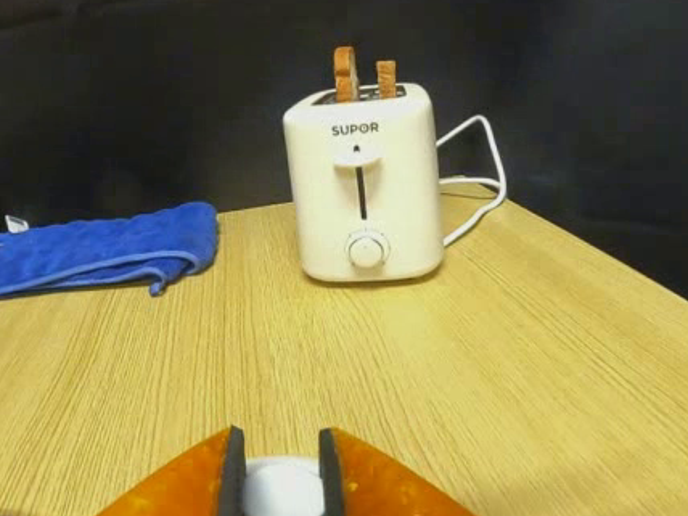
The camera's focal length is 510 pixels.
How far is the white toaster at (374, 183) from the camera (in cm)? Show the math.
Physical size ≈ 12.0 cm
Opposite edges: (291, 191), (438, 177)
Size in pixels = sqrt((438 - 291)^2 + (191 - 177)^2) = 148 px
Distance = focal length * physical size / size in pixels = 510 * 12.0 / 148 = 41.4 cm
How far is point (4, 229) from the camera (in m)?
0.662
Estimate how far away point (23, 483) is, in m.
0.220
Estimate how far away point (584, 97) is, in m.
0.568
